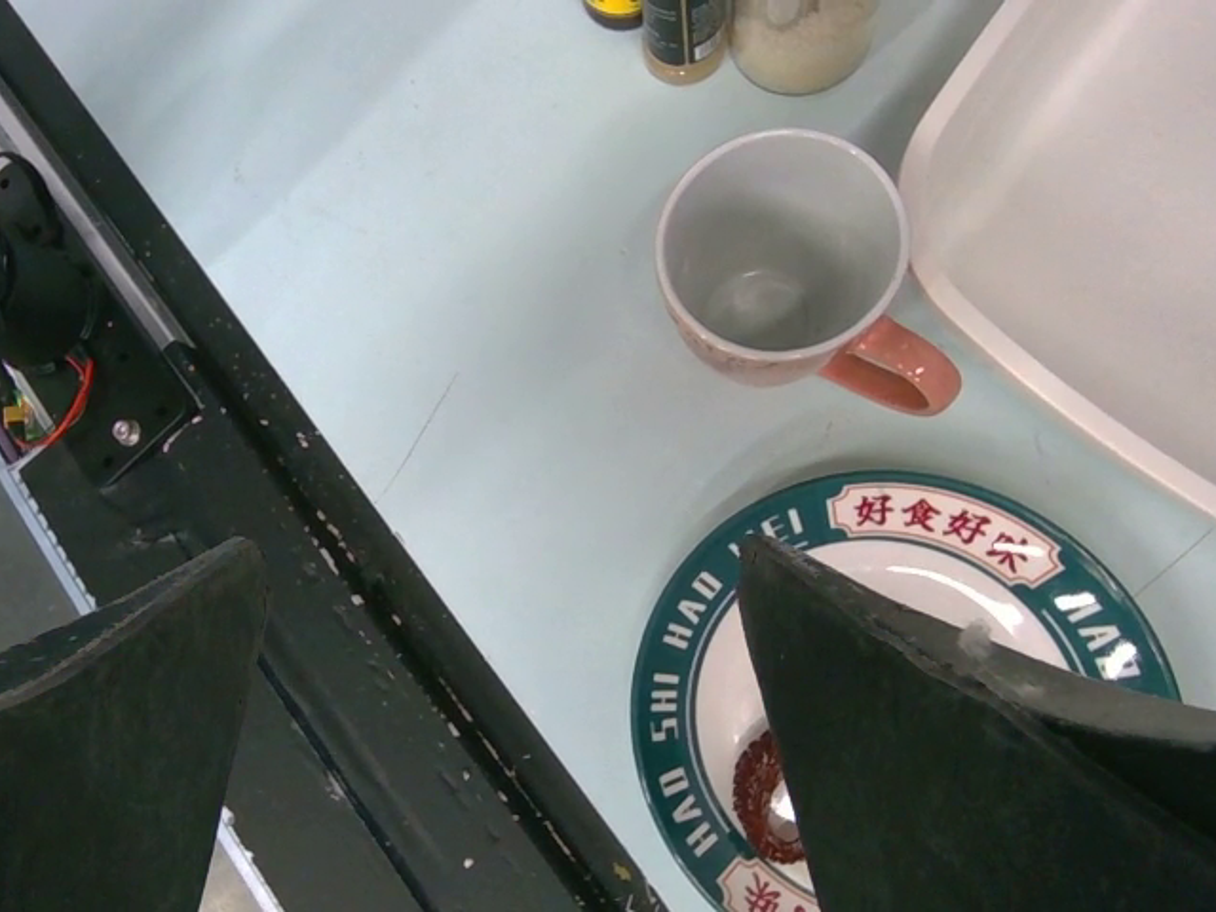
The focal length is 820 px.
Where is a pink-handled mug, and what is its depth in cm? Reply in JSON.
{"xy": [783, 228], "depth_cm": 32.3}
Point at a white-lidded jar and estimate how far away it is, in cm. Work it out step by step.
Pixel: (800, 38)
Edges: (732, 47), (869, 47)
Apparent span = 869 - 732 = 137 px
Actual span ~ 5.9 cm
Depth = focal length * actual span / apparent span = 820 * 5.9 / 137 = 35.3 cm
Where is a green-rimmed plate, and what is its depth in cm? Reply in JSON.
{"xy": [947, 546], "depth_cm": 33.0}
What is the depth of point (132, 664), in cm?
9.6
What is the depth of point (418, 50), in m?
0.43
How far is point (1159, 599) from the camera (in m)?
0.32
